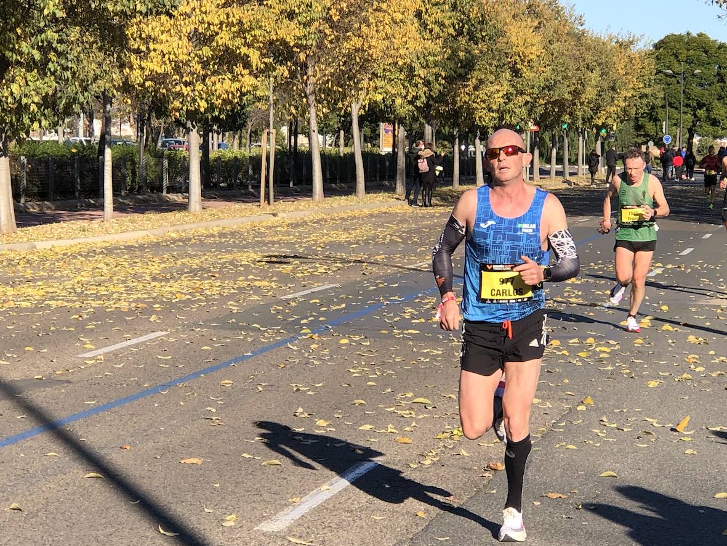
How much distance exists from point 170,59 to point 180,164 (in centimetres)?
1620

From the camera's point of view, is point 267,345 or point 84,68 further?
point 84,68

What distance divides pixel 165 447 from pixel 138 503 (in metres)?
1.22

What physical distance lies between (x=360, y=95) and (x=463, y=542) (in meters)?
35.3

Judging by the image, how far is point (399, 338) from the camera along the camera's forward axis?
11771 mm

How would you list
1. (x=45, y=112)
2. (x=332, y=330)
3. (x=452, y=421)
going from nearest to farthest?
(x=452, y=421) → (x=332, y=330) → (x=45, y=112)

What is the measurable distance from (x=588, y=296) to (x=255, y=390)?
7465mm

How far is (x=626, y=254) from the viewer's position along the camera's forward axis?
12684 mm

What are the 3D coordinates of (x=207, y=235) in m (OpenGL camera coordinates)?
(-3.47, 0.84, -25.87)

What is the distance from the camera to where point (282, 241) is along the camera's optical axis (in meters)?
24.4

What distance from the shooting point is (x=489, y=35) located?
48.8 meters

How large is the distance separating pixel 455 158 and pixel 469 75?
26.4 ft

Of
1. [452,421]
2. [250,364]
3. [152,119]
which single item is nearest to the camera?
[452,421]

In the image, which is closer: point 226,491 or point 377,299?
point 226,491

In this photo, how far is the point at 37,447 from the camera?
732cm

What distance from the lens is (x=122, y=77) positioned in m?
28.5

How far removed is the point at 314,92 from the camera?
131 ft

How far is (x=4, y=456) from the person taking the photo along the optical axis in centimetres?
709

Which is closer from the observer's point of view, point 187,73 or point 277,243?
point 277,243

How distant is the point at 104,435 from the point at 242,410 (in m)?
1.12

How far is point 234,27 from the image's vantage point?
96.3 ft

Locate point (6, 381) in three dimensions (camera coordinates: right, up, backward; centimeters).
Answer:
(-289, -88, -941)

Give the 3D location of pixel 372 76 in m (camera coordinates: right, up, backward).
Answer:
(0.30, 6.90, -40.82)
